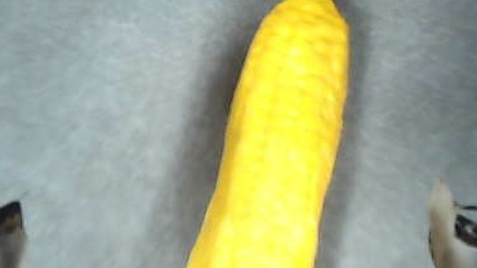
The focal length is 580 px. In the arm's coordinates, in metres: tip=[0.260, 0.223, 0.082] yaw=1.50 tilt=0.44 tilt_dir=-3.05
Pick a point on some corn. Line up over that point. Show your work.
Corn: at (275, 210)
Going straight down, the gripper lands at: (240, 203)
Error right in the picture ≈ 0.010 m
Error up in the picture ≈ -0.002 m
Picture right, in the arm's axes = (cos(yaw), sin(yaw)) = (cos(1.50), sin(1.50)) = (0.071, 0.997)
Picture up, in the arm's axes = (-sin(yaw), cos(yaw)) = (-0.997, 0.071)
Move = error right · picture right + error up · picture up = 0.010 · (0.071, 0.997) + (-0.002) · (-0.997, 0.071) = (0.003, 0.010) m
Goal = tip + move = (0.260, 0.223) + (0.003, 0.010) = (0.263, 0.233) m
Length of the move = √(0.003² + 0.010²) = 0.010 m
Already lined up (within 0.02 m)? 0.010 < 0.02, so yes
